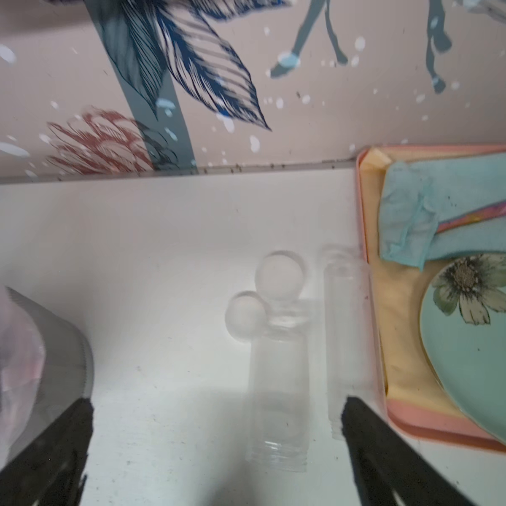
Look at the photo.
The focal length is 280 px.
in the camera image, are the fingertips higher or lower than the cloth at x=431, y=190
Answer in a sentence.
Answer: In the camera image, the fingertips appear lower than the cloth at x=431, y=190.
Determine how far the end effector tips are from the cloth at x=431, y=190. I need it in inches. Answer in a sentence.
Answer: Measured at the fingertips, my distance to the cloth at x=431, y=190 is 17.5 in.
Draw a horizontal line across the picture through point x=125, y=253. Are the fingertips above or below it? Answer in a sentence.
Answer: The fingertips appear below point x=125, y=253 in the picture.
